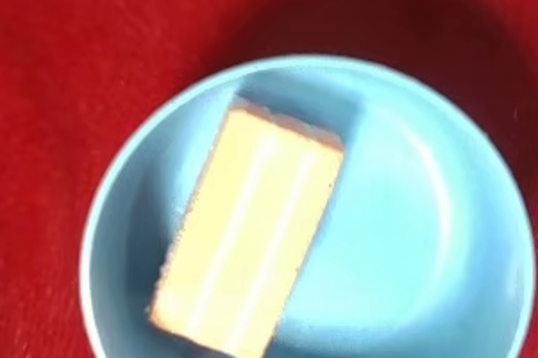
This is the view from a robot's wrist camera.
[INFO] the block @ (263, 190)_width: 3.4 cm
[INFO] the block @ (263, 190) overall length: 6.7 cm
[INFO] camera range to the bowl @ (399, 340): 33.1 cm
